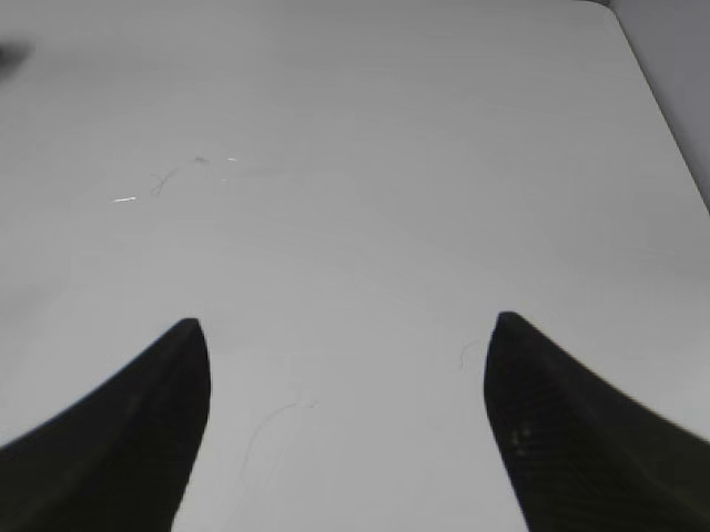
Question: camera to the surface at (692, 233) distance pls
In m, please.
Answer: 0.411 m

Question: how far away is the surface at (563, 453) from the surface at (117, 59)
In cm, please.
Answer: 54.3 cm

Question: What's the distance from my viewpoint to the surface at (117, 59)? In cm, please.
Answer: 51.6 cm

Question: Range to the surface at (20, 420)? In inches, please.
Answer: 12.3 in

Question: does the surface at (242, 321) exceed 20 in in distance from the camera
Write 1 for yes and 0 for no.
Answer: 0

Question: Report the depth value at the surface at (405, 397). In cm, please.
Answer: 32.8 cm

